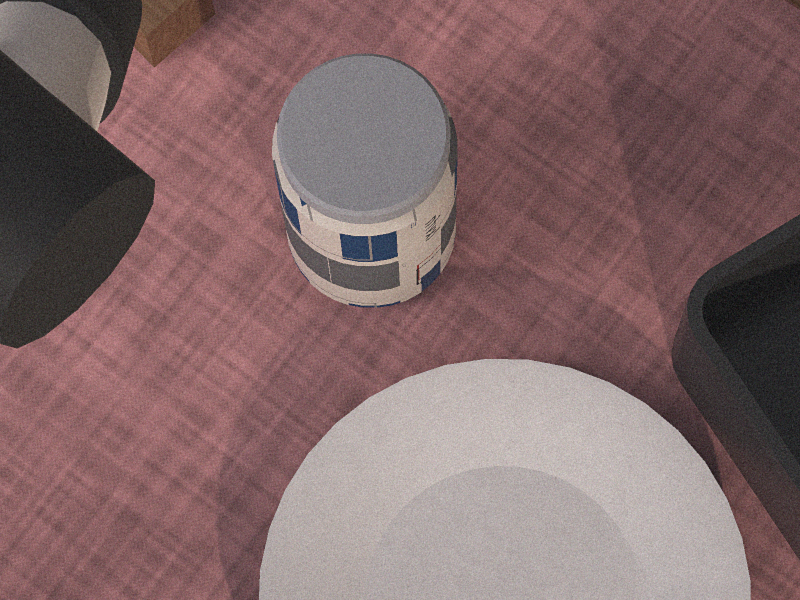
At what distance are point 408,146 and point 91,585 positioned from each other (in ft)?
0.90

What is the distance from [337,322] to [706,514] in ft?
0.68

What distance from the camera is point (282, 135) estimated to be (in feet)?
3.66

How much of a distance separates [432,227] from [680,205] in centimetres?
16.2

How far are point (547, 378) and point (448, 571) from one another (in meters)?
0.10

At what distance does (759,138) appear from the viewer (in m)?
1.26

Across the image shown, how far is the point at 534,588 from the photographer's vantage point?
3.925 ft

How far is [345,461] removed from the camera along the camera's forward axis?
47.35 inches

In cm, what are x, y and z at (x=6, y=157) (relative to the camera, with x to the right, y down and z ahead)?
(-11.4, -4.1, 71.7)

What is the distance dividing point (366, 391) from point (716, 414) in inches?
6.80

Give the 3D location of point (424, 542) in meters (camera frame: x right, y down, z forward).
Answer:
(0.012, 0.118, 1.204)

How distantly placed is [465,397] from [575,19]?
214mm

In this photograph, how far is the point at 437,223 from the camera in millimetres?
1157

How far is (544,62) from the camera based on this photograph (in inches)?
50.26

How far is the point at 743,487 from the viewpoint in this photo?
121.3cm

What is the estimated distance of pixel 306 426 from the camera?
1225 millimetres

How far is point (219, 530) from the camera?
3.973ft

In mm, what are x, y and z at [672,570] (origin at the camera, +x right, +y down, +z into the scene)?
(131, 130, 1193)
